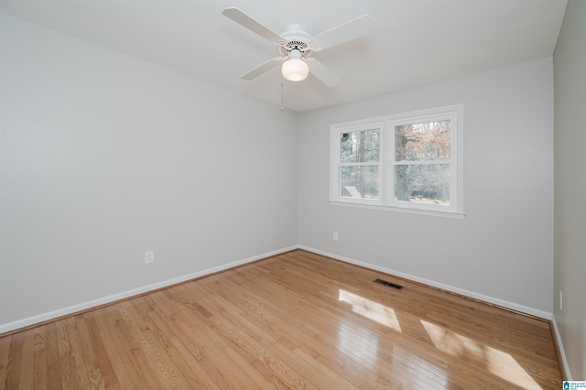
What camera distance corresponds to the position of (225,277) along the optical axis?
11.0 ft

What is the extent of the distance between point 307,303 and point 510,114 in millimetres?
2867

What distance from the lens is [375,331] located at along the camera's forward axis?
2.20 meters

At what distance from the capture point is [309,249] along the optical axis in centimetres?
458

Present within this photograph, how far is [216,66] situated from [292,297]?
2714 mm

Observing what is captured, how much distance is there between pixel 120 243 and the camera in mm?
2693

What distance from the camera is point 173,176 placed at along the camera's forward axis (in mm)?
3064

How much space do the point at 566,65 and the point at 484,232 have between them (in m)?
1.65

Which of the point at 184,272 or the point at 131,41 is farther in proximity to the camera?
the point at 184,272

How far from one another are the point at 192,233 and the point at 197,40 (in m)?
2.17

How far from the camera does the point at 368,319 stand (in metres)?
2.39

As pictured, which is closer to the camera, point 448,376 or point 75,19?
point 448,376

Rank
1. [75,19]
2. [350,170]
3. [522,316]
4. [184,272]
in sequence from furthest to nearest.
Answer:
[350,170] > [184,272] > [522,316] > [75,19]

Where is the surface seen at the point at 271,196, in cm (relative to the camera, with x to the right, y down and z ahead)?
(-36, 2, 426)

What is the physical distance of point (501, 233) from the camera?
105 inches

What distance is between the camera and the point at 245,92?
143 inches

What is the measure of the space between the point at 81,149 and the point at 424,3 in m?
3.14

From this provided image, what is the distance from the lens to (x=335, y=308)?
259cm

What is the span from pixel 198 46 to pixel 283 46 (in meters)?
0.95

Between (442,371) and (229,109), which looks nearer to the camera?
(442,371)

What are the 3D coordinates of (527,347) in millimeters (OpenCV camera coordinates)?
(1866, 1211, 2020)

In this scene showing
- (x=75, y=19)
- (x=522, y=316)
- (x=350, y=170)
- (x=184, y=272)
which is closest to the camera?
(x=75, y=19)

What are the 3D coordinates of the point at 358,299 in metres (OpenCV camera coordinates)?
(0.72, 1.15, 2.80)
